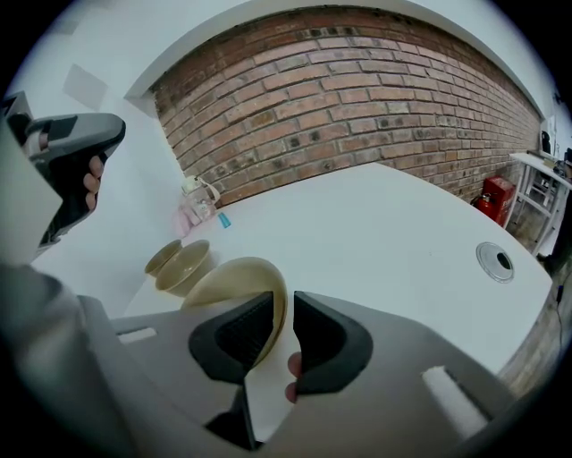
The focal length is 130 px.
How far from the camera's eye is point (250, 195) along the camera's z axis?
1.828 ft

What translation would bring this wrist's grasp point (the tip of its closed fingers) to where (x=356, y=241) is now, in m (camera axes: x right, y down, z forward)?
(0.113, -0.032, 0.078)

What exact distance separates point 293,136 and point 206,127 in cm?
34.4

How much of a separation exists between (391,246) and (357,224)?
2.75 inches

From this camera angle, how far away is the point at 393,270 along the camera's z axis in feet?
0.417

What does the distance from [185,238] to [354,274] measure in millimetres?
528

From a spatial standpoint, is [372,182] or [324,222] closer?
[324,222]

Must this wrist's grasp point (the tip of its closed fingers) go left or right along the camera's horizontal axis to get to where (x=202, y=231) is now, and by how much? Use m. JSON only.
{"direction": "left", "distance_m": 0.276}

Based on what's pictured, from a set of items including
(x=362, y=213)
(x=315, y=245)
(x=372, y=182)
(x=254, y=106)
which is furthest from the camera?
(x=254, y=106)

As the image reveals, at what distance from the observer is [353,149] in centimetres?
43.3

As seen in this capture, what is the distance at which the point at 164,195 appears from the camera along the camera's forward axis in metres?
0.418

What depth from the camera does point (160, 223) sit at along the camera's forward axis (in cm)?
39.0

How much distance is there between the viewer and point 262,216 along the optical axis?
0.358 m

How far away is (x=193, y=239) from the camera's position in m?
0.394

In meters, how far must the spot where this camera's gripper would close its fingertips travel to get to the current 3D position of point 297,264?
0.085

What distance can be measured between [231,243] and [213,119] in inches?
18.95

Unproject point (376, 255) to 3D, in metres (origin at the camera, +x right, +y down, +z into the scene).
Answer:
(0.120, 0.037, 0.152)

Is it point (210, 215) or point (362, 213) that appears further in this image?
point (210, 215)

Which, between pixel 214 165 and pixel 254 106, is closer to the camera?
pixel 254 106

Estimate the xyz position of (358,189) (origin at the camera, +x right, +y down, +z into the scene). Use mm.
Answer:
(190, -96, 309)

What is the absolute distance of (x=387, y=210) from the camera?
21.0 cm

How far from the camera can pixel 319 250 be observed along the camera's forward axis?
0.636 ft

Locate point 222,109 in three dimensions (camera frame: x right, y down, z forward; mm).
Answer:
(-229, -433, 374)

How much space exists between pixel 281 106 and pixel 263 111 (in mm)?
67

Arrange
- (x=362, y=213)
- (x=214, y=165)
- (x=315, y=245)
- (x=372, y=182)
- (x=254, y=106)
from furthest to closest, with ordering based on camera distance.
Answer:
(x=214, y=165) → (x=254, y=106) → (x=372, y=182) → (x=362, y=213) → (x=315, y=245)

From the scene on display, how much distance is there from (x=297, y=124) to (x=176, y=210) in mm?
571
